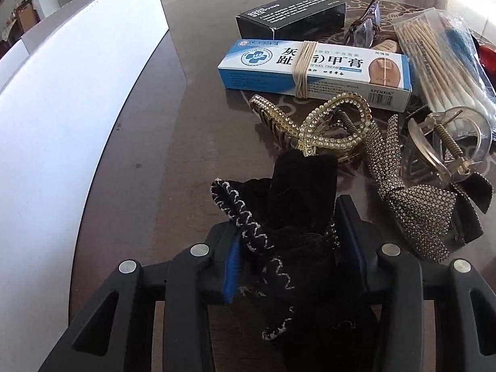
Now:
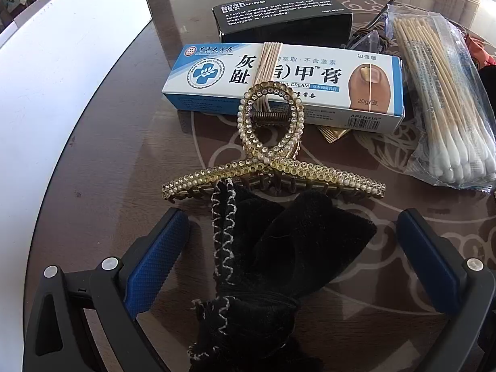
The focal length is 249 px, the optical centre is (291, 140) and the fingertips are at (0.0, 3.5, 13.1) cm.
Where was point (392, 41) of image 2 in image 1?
[381, 28]
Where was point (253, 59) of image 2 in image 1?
[295, 50]
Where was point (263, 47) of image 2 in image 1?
[303, 43]
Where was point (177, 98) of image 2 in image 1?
[230, 76]
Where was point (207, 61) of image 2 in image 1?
[257, 50]
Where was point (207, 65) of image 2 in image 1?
[257, 52]
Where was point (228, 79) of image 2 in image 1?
[276, 61]
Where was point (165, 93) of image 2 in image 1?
[221, 69]
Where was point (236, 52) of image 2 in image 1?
[281, 46]
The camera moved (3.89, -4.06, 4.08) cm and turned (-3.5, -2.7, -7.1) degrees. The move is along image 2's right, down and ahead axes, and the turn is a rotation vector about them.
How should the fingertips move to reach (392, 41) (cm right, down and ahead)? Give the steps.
In image 1: (381, 28)
Lens distortion: too large to triangulate
Estimated depth ≈ 15.4 cm
Right of the camera ≈ 7.1 cm
Down from the camera ≈ -6.9 cm
Offset = (right, down, depth) - fingertips = (7.1, -6.9, 15.4) - (0.0, 3.5, 13.1) = (7.1, -10.4, 2.3) cm
Between the fingers? no
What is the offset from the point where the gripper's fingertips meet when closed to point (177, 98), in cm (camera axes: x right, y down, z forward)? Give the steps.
In image 1: (230, 76)
Lens distortion: too large to triangulate
Estimated depth ≈ 14.3 cm
Right of the camera ≈ -7.1 cm
Down from the camera ≈ -2.6 cm
Offset = (right, down, depth) - fingertips = (-7.1, -2.6, 14.3) - (0.0, 3.5, 13.1) = (-7.1, -6.1, 1.2) cm
Between the fingers? no
